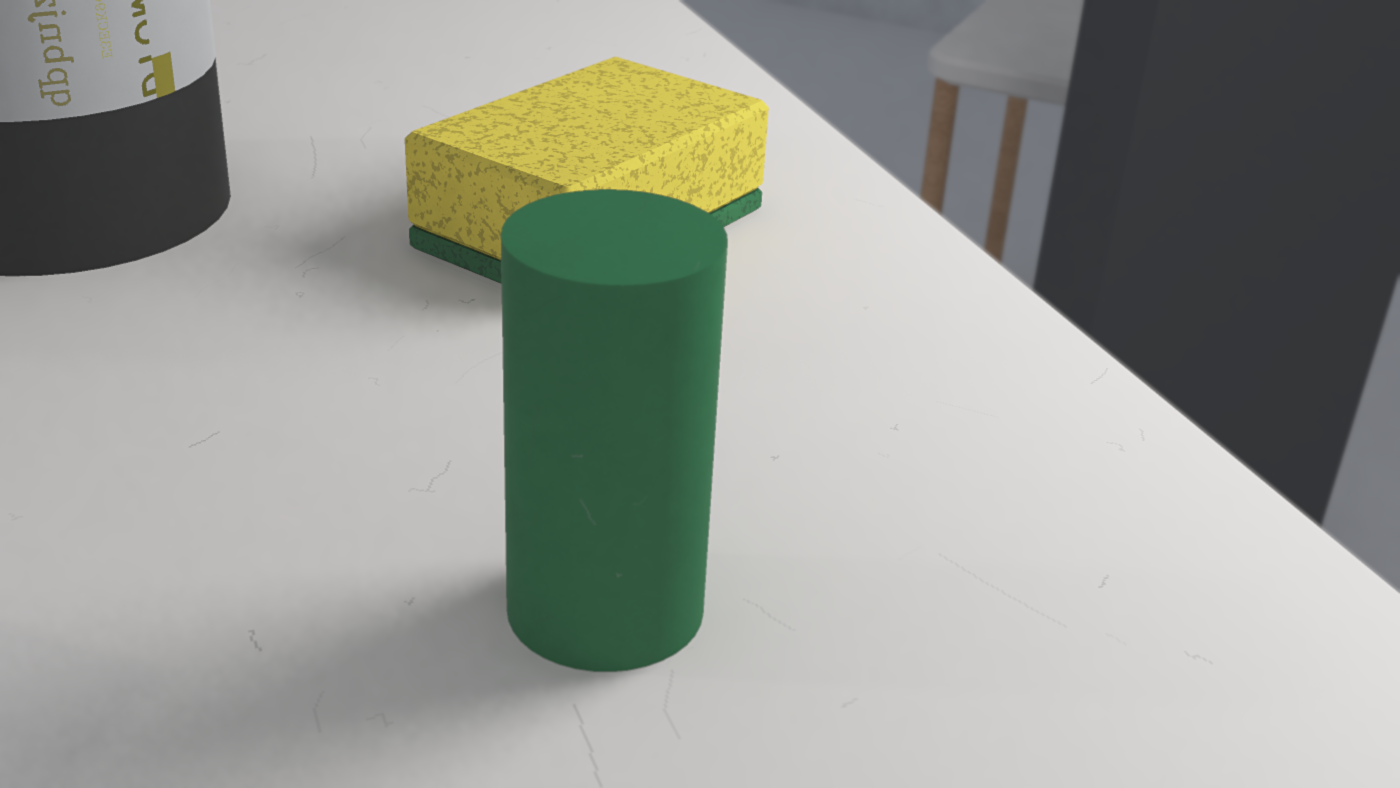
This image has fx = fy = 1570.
**Find the distance between the cylinder at [609, 422] and the camera.**
10 inches

**Let me know the depth of the sponge at [578, 150].**
15 inches

**Tell me if the point at [554, 80] is nearer to the camera than 30 inches. Return a boolean.**
true

**Which is closest to the camera between the point at [683, 72] and the point at [677, 252]?**
the point at [677, 252]

